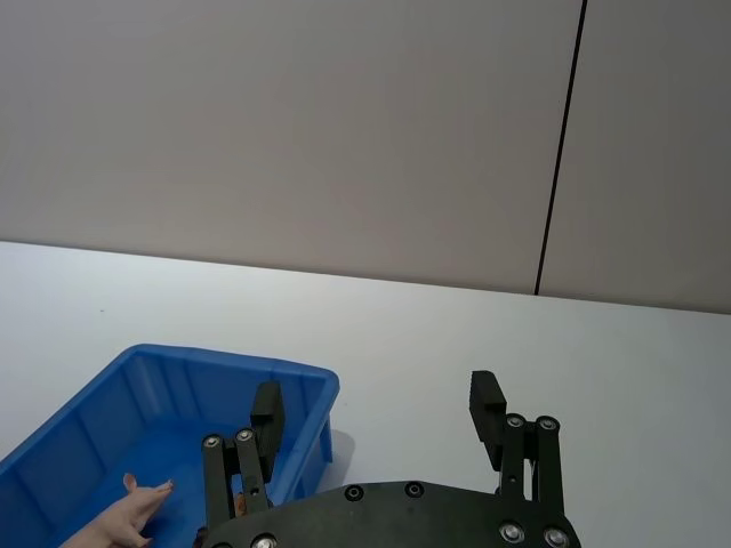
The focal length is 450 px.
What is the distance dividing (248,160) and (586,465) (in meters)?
0.474

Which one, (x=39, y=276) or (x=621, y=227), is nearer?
(x=621, y=227)

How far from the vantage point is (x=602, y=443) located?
350 millimetres

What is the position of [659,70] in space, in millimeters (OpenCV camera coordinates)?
(270, -187, 406)

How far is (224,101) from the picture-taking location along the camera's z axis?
1.720 feet

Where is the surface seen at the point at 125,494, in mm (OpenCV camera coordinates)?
(-171, 158, 319)

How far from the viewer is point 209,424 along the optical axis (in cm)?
37.4

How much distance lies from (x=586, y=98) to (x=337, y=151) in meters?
0.263

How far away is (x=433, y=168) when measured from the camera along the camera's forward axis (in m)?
0.503

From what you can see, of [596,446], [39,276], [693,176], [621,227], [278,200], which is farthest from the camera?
[39,276]

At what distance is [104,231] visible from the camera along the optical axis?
0.665 metres

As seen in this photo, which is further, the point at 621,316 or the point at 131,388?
the point at 621,316

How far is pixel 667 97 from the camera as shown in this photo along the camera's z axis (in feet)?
1.361

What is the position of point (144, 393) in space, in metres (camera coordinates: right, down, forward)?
(-0.180, 0.098, 0.367)

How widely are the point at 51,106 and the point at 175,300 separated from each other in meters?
0.308

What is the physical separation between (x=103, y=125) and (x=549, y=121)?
0.541 metres

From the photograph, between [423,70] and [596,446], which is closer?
[596,446]

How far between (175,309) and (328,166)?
0.821 feet

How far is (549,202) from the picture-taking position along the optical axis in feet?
1.619

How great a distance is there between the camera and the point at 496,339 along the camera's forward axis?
0.466 m

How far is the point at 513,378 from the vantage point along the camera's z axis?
41.7 centimetres

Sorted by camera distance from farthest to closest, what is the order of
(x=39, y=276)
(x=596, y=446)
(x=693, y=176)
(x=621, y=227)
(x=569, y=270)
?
(x=39, y=276), (x=569, y=270), (x=621, y=227), (x=693, y=176), (x=596, y=446)

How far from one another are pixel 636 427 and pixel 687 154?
26.8 cm
